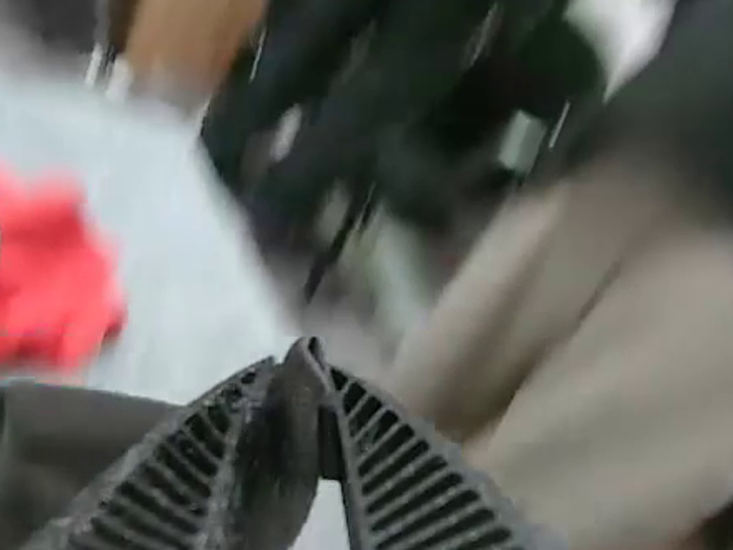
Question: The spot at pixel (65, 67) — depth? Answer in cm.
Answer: 212.4 centimetres

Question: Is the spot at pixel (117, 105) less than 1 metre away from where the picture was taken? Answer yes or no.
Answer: yes

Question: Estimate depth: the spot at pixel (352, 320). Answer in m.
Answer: 1.899 metres

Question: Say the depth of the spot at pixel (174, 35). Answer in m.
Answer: 2.131 metres

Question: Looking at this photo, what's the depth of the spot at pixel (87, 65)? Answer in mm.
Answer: 2204 millimetres

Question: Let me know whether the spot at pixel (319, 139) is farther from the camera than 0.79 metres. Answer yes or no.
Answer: yes

